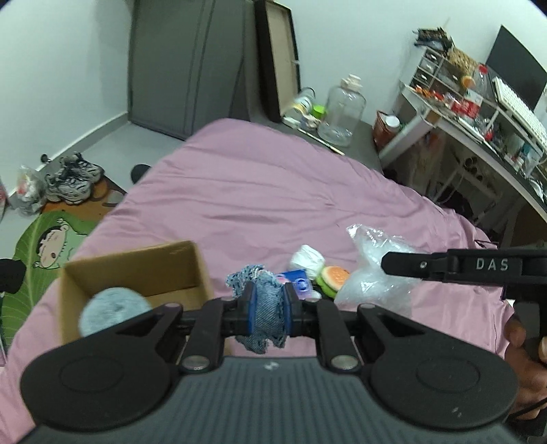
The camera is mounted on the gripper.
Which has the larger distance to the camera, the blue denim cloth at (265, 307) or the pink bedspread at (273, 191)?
the pink bedspread
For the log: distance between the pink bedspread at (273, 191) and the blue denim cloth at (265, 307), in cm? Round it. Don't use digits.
thirty-five centimetres
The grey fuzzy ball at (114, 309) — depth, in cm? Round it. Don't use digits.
twenty-one centimetres
